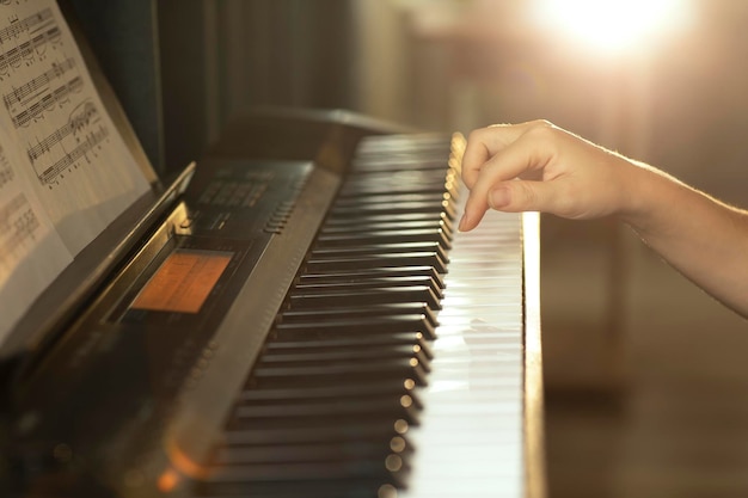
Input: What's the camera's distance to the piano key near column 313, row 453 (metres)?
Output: 0.768 m
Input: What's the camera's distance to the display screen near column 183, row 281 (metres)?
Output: 0.919 m
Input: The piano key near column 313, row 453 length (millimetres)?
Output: 92 mm
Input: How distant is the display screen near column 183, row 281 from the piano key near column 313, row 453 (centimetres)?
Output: 18.7 cm
